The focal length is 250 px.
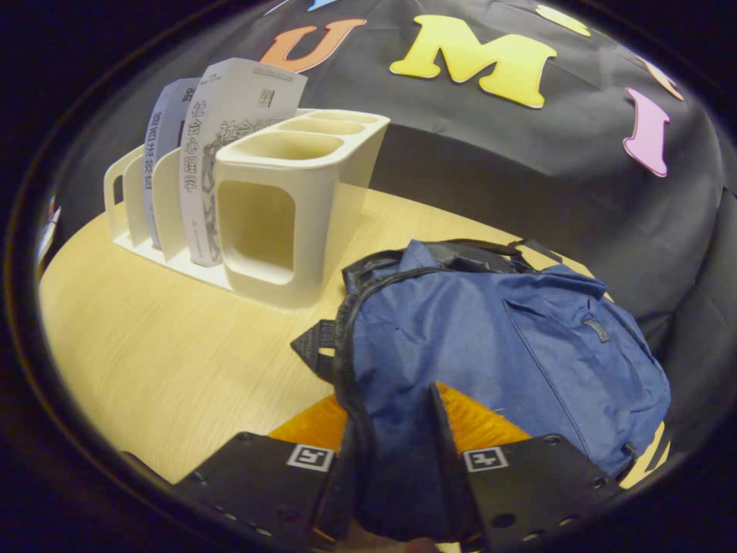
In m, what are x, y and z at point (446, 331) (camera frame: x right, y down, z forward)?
(0.060, 0.048, 0.185)

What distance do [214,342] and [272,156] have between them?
0.208 metres

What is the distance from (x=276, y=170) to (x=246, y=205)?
8.1cm

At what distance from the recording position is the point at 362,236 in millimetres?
390

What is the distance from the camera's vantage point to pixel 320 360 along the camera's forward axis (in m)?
0.189

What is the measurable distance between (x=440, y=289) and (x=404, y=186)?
454 mm

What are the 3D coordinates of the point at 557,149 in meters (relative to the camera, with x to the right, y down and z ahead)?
(0.404, -0.343, 0.379)

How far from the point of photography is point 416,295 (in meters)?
0.220

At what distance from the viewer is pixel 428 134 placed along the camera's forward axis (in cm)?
48.3

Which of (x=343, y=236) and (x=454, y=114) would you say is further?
(x=454, y=114)

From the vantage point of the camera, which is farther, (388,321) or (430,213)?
(430,213)

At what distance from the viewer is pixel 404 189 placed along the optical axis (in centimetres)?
59.6

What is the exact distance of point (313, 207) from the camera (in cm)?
17.5

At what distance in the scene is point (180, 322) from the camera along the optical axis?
19.9 cm

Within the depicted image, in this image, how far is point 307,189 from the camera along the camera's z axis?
160 millimetres

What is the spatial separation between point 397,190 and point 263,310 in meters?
0.500

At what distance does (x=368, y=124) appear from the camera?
10.28 inches

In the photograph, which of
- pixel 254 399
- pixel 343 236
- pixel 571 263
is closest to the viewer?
pixel 254 399

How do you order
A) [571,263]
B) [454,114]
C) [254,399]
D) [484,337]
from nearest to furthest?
[254,399] < [484,337] < [454,114] < [571,263]

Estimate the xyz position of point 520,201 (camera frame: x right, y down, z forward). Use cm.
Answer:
(35.0, -21.3, 49.9)

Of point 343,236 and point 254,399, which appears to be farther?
point 343,236

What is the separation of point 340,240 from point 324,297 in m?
0.073

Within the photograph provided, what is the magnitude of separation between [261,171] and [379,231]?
0.926ft
